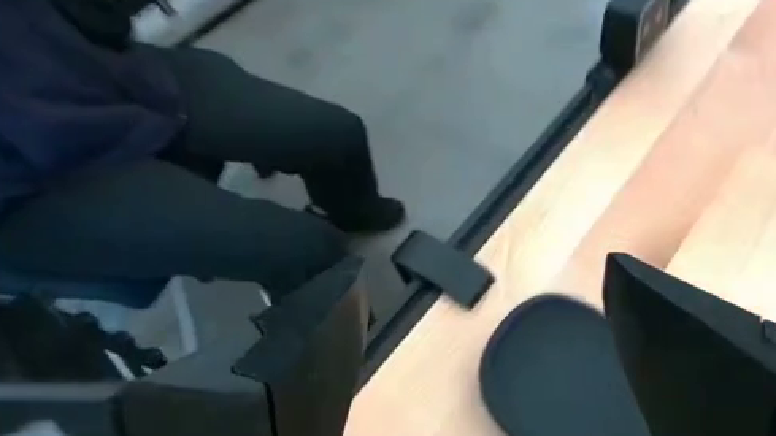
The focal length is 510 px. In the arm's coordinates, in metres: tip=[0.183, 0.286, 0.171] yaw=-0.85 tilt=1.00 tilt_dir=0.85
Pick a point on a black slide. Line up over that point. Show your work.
Black slide: at (557, 398)
Spot straight below the gripper: (522, 418)
Gap right in the image ≈ 0.016 m
Gap up in the image ≈ 0.008 m
Image right, in the arm's axes = (cos(yaw), sin(yaw)) = (cos(-0.85), sin(-0.85)) = (0.660, -0.751)
Image up, in the arm's axes = (-sin(yaw), cos(yaw)) = (0.751, 0.660)
Move = gap right × image right + gap up × image up = 0.016 × (0.660, -0.751) + 0.008 × (0.751, 0.660) = (0.017, -0.007) m
Goal = tip + move = (0.183, 0.286) + (0.017, -0.007) = (0.200, 0.279) m
Distance to move = √(0.017² + (-0.007)²) = 0.018 m
Already lined up (within 0.02 m)? 0.018 < 0.02, so yes
